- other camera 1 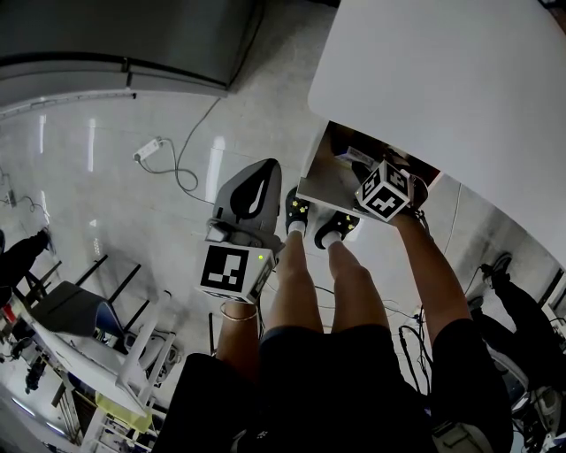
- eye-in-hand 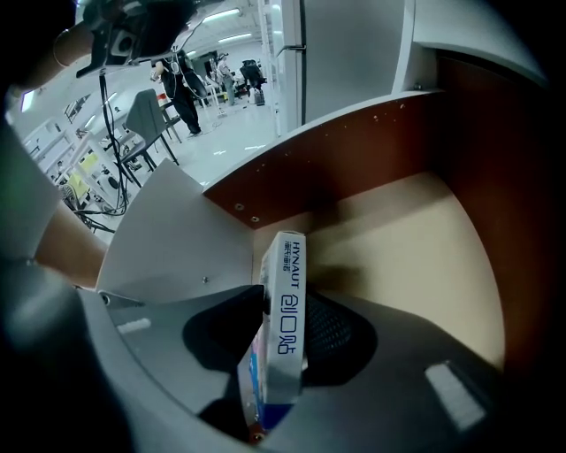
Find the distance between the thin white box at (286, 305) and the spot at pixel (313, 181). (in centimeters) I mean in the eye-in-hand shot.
11.7
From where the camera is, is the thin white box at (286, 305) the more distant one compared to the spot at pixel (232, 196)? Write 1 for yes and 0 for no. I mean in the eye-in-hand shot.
0
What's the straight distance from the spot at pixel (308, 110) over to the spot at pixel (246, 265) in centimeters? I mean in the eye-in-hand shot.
49.2
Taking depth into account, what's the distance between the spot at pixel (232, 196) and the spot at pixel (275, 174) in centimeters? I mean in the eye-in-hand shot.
5.8
